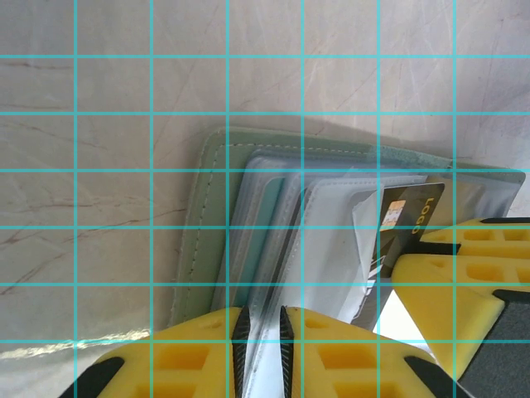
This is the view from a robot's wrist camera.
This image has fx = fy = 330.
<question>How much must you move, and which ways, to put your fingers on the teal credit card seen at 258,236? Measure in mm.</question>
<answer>left 1 millimeter / up 28 millimeters / forward 3 millimeters</answer>
